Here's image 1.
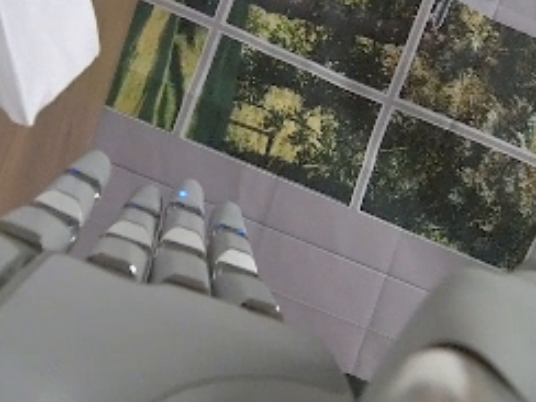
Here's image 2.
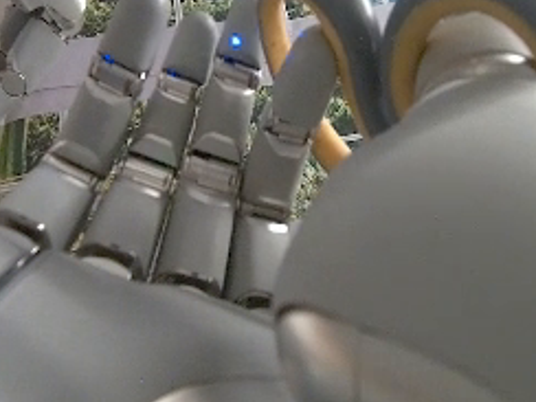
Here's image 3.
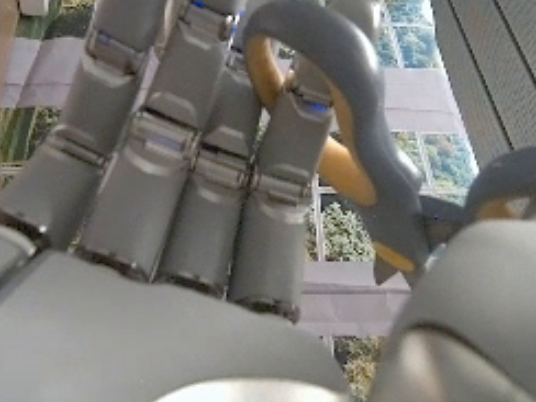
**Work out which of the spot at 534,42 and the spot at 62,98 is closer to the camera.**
It's the spot at 62,98.

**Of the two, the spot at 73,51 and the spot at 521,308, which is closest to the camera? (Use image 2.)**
Closer: the spot at 521,308

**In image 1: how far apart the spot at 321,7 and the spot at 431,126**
It comes to 16.7 cm.

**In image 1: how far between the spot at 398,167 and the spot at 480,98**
Around 11.1 cm, point to point.

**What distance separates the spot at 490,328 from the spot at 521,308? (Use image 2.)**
0.4 cm or so.

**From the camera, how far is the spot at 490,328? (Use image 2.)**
Looks like 5.4 cm.

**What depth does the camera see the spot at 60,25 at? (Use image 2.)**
27.0 cm.

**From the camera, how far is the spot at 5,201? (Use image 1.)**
Somewhere near 31.6 cm.

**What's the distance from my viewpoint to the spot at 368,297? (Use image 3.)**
72.3 cm or so.

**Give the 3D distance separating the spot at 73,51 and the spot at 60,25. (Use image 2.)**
Looks like 61.6 cm.

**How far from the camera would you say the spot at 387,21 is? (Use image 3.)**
Depth: 103.0 cm.

